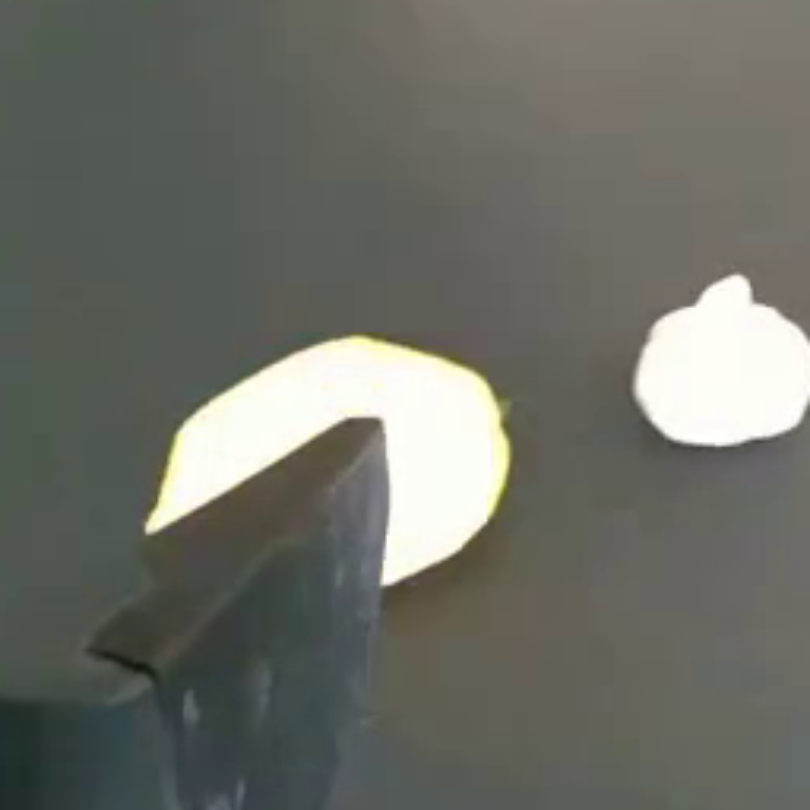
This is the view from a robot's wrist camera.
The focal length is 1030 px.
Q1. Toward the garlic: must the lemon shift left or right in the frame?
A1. right

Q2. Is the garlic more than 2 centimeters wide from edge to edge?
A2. yes

